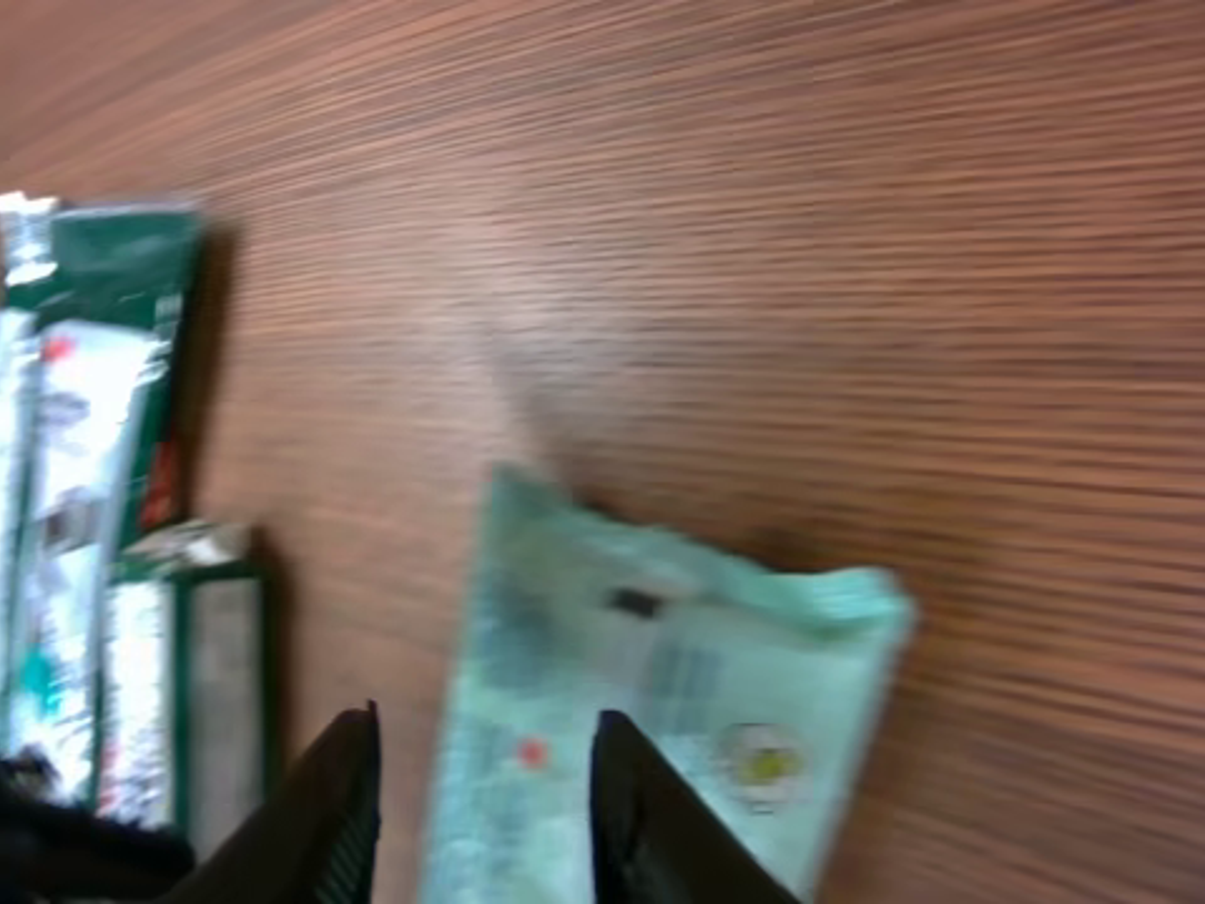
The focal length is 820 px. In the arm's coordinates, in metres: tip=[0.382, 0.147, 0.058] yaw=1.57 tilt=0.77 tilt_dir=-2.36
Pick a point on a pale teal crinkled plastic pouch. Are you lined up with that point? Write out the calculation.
Pale teal crinkled plastic pouch: at (623, 618)
Spot straight below the gripper: (635, 689)
Gap right in the picture: about -0.003 m
Gap up in the picture: about 0.011 m
Picture right, in the arm's axes = (cos(yaw), sin(yaw)) = (cos(1.57), sin(1.57)) = (0.001, 1.000)
Picture up, in the arm's axes = (-sin(yaw), cos(yaw)) = (-1.000, 0.001)
Move = gap right * picture right + gap up * picture up = -0.003 * (0.001, 1.000) + 0.011 * (-1.000, 0.001) = (-0.011, -0.003) m
New position = tip + move = (0.382, 0.147) + (-0.011, -0.003) = (0.371, 0.144) m
Distance to move = sqrt((-0.011)^2 + (-0.003)^2) = 0.011 m
Lined up (within 0.02 m)? 0.011 < 0.02, so yes
